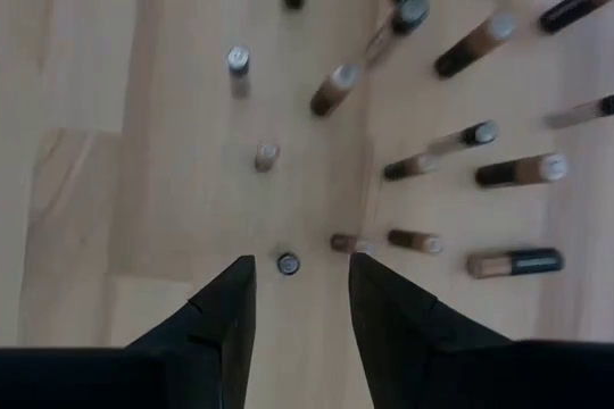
In pixel coordinates with the origin at the top-left and y increasing downward, which has the larger y value: the copper battery at column 544, row 168 or the copper-topped battery at column 525, row 261?
the copper-topped battery
Which thirds line would the copper-topped battery at column 525, row 261 have to cross the centre of the frame to reach: right or left?
left
